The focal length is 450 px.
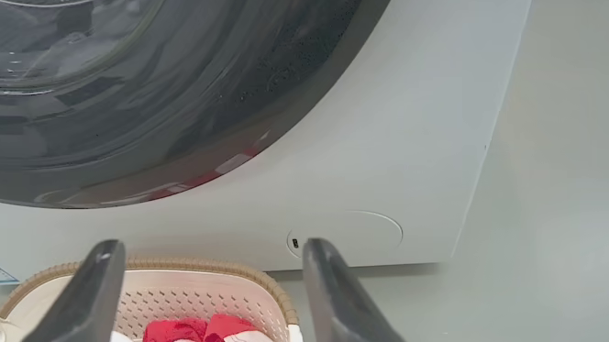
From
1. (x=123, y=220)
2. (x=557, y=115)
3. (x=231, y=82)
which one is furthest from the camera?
(x=557, y=115)

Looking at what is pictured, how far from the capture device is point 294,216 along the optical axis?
1.430 ft

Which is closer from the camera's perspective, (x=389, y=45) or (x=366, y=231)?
(x=389, y=45)

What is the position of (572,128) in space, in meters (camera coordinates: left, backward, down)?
(-0.332, -0.636, -0.048)

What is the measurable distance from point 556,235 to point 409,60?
334 mm

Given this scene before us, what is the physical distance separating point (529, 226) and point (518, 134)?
14.6cm

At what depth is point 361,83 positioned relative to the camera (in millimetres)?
328

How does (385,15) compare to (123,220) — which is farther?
(123,220)

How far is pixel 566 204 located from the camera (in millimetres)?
561

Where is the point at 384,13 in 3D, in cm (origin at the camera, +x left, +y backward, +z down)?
(-4.5, -28.9, -9.0)

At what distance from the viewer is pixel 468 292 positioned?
1.646 feet

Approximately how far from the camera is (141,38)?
0.865ft

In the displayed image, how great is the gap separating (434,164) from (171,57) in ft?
0.741

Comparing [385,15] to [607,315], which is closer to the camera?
[385,15]

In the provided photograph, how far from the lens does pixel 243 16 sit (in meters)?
0.260

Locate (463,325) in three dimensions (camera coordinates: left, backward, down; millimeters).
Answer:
(-163, -477, 160)

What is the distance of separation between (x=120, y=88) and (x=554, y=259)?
0.470 metres

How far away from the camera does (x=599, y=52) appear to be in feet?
2.371

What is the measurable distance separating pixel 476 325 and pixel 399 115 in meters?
0.258

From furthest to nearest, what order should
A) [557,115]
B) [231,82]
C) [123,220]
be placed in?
1. [557,115]
2. [123,220]
3. [231,82]

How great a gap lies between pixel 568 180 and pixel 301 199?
350 millimetres

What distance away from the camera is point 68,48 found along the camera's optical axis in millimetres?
270

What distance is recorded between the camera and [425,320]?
486 millimetres
